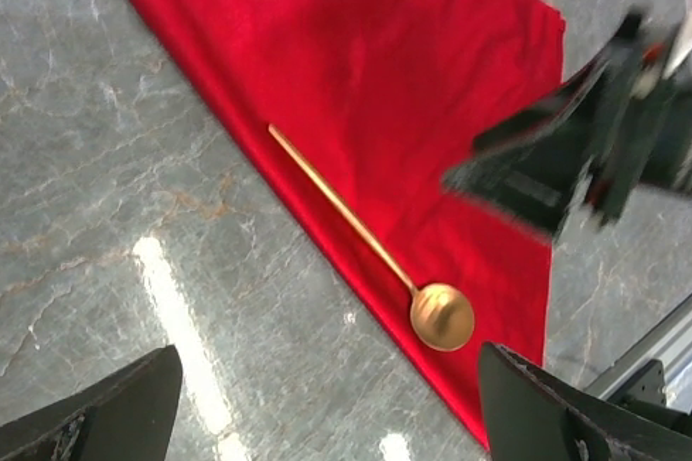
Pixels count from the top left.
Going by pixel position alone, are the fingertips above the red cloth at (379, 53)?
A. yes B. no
B
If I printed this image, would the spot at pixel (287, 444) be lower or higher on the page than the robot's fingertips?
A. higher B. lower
B
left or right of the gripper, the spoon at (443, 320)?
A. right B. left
A
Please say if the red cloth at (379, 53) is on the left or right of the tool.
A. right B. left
A
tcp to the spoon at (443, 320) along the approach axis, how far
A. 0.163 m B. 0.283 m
A
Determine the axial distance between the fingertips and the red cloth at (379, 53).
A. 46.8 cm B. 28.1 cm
B
